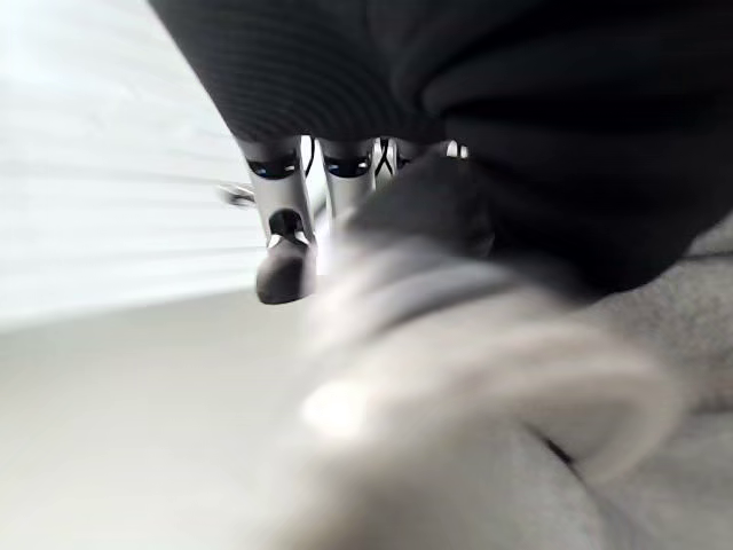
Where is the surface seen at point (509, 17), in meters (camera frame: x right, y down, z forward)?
(0.017, -0.035, 0.045)

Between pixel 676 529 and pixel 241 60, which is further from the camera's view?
pixel 676 529

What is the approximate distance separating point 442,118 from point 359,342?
0.175 feet

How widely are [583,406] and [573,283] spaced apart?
3.0 cm

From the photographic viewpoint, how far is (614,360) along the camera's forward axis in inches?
3.24

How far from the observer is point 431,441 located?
81 millimetres

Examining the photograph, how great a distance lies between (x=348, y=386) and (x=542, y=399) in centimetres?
4.6

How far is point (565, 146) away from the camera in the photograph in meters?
0.057

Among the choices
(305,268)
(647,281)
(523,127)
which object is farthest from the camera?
(305,268)

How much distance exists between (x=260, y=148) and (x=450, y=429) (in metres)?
0.090

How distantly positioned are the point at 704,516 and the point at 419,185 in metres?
0.122

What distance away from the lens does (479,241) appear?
0.091m

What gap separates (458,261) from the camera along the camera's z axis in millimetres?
89

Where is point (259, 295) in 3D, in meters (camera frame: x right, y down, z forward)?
(-0.047, 0.000, 0.147)

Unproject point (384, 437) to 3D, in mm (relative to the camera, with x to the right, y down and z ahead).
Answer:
(2, 32, 81)

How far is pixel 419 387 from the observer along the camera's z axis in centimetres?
8.5

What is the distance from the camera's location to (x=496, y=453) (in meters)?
0.085

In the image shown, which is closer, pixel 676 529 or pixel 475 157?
pixel 475 157

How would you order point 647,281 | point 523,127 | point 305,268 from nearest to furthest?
1. point 523,127
2. point 647,281
3. point 305,268

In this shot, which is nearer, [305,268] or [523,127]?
[523,127]

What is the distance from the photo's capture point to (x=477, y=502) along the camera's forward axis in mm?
79

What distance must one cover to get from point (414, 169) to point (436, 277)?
0.032 m

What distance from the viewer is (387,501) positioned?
0.075 metres
